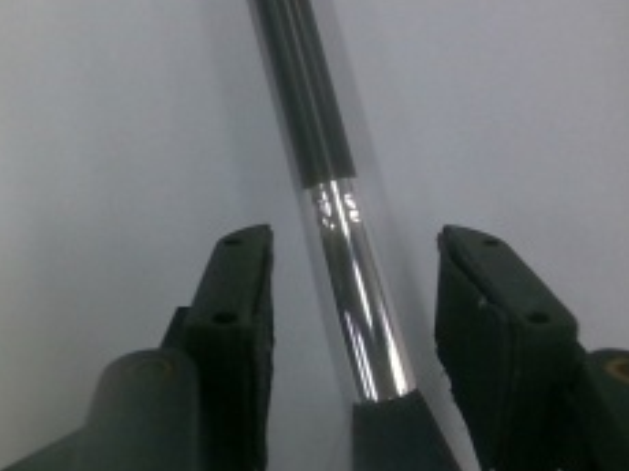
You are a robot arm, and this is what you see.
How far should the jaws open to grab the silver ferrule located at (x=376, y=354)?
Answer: 1.0 cm.
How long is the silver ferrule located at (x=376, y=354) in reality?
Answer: 4.6 cm.
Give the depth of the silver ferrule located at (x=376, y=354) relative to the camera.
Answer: 12.2 cm.
